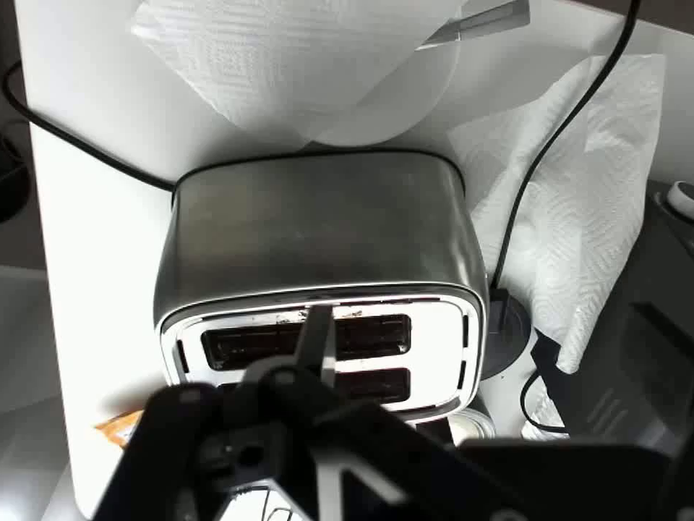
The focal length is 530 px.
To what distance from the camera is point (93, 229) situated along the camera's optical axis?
50.4 centimetres

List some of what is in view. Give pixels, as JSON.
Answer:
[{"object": "loose black cord", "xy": [583, 102]}]

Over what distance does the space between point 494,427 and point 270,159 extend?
0.487 metres

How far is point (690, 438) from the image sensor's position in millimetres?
85

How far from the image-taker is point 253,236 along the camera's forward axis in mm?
376

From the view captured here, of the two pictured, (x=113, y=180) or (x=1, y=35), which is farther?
(x=1, y=35)

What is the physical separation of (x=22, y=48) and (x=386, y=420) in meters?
0.453

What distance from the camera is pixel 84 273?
533 millimetres

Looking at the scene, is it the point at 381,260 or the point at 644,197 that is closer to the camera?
the point at 381,260

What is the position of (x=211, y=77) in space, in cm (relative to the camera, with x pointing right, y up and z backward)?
(-10.6, 14.4, -42.5)

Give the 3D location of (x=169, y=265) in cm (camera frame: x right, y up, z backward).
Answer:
(-12.0, -0.3, -36.9)

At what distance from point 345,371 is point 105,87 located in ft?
0.960

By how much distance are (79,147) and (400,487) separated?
458 millimetres

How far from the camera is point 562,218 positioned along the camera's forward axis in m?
0.488

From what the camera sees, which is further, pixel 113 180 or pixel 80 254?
pixel 80 254

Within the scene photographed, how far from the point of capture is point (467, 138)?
18.09 inches

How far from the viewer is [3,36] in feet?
3.499

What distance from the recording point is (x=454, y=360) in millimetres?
374
